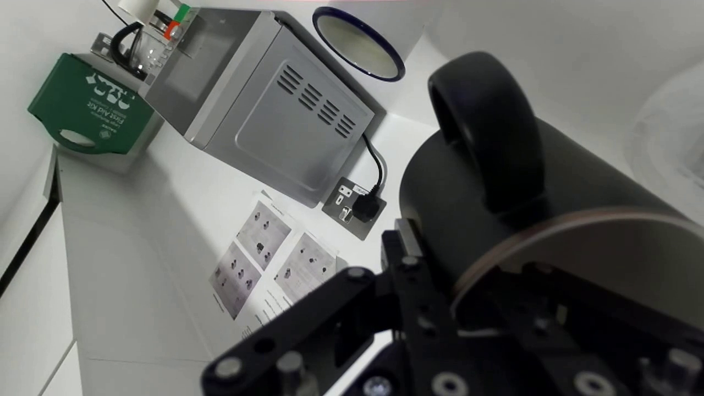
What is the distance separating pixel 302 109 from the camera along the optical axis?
24.40 inches

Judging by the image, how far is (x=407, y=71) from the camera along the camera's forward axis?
515mm

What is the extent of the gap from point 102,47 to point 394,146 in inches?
39.34

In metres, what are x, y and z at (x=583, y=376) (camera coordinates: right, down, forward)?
(0.043, 0.033, 0.074)

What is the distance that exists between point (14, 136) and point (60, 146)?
10.7 cm

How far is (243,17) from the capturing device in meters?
0.608

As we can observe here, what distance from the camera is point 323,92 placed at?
0.627 meters

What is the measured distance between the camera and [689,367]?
0.087 metres

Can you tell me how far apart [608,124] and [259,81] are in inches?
17.04

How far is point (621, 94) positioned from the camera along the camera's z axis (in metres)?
0.325

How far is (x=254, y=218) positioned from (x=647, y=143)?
68.3 centimetres

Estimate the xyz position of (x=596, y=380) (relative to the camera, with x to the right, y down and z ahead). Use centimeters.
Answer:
(4.5, 3.3, 7.3)

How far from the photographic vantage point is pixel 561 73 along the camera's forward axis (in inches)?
13.54

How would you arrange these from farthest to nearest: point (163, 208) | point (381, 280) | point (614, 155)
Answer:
point (163, 208), point (614, 155), point (381, 280)

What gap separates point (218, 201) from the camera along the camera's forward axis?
3.115 feet

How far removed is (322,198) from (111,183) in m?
0.841

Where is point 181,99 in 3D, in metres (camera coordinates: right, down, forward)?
(-0.272, -0.159, 0.634)

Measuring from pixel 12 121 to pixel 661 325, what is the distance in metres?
1.475

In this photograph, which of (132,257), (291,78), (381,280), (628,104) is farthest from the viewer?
(132,257)

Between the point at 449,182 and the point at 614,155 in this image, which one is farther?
the point at 614,155

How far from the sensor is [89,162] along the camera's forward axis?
1.252 metres

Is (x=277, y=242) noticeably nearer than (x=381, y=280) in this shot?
No
